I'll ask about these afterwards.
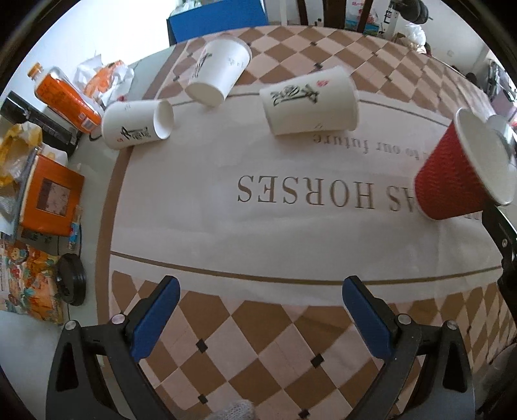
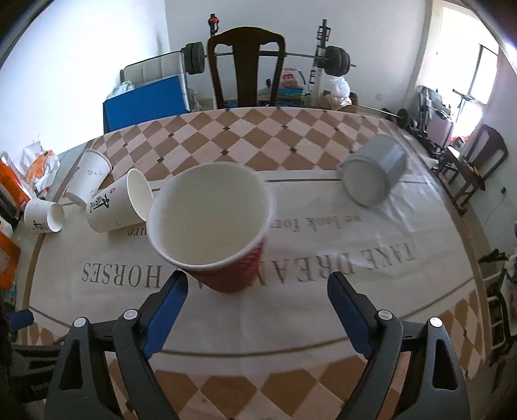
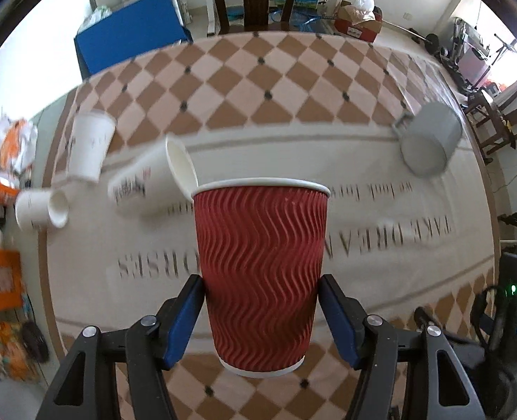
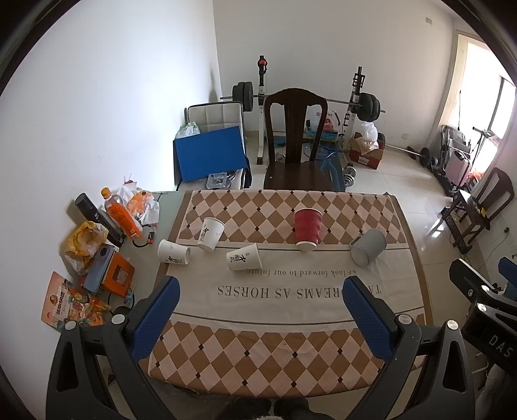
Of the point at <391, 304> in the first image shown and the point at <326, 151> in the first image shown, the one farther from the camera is the point at <326, 151> in the first image shown.
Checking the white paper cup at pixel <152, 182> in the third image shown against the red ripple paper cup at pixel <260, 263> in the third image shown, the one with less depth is the red ripple paper cup.
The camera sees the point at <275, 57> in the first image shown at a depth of 24.6 centimeters.
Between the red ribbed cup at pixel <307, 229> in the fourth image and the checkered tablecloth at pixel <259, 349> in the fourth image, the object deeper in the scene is the red ribbed cup.
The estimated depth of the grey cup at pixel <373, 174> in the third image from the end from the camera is 22.5 centimeters.
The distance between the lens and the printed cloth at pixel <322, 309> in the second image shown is 19.2 centimeters.
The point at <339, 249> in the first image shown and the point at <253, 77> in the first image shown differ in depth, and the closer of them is the point at <339, 249> in the first image shown.
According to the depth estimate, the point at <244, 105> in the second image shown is 102.3 centimeters from the camera.
